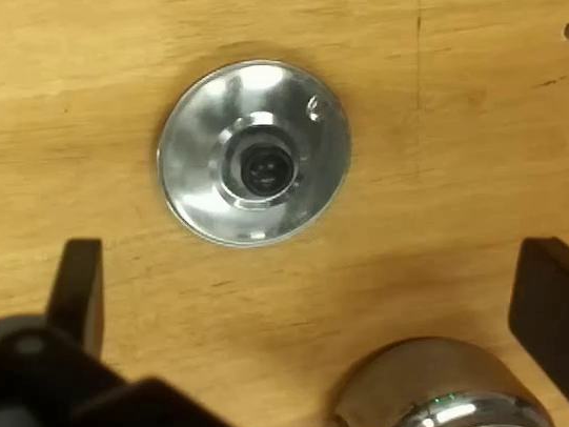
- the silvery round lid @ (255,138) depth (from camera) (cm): 37.3
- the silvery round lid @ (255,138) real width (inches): 3.8
